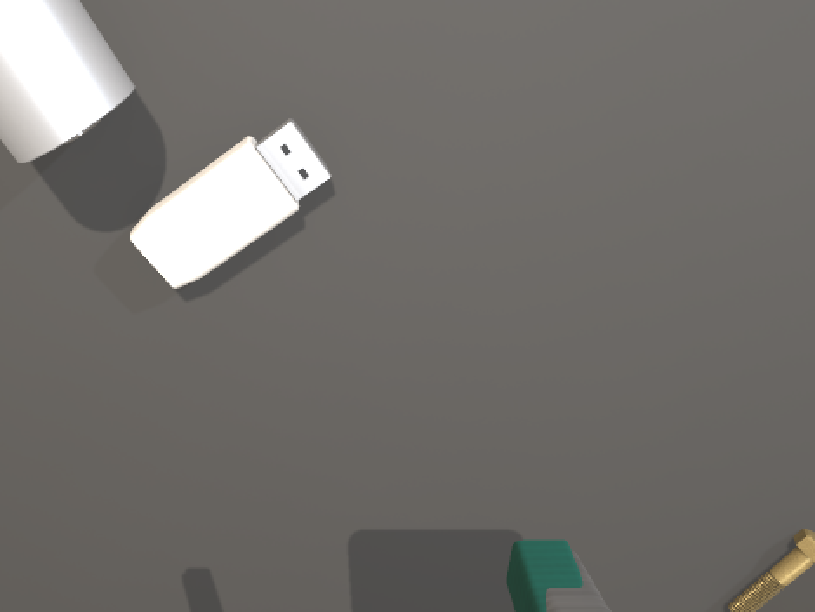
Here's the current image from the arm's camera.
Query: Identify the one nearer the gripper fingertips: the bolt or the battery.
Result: My pick is the battery.
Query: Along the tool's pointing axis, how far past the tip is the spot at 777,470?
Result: Approximately 10.1 centimetres.
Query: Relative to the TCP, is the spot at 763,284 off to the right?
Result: Yes.
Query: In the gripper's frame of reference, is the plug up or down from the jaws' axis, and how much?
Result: I'd say 1.1 centimetres up.
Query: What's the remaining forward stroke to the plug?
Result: That'd be 8.9 centimetres.
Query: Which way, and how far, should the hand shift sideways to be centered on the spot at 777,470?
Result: Estimate: 13.9 centimetres right.
